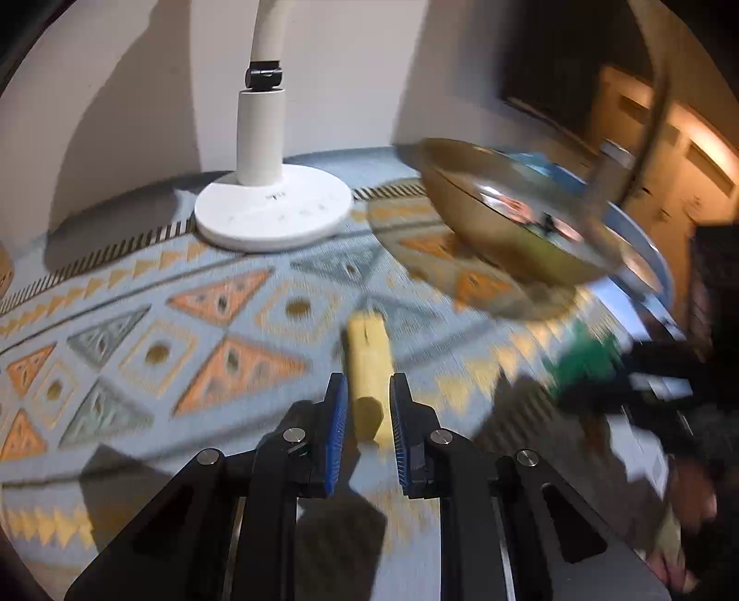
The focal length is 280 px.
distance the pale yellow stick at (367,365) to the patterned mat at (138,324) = 0.159 m
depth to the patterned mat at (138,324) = 0.151 m
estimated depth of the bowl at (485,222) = 0.190 m
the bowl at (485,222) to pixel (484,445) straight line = 0.153 m
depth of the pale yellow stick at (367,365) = 0.149 m
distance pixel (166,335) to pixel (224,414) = 0.070 m
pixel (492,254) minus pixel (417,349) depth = 0.033 m
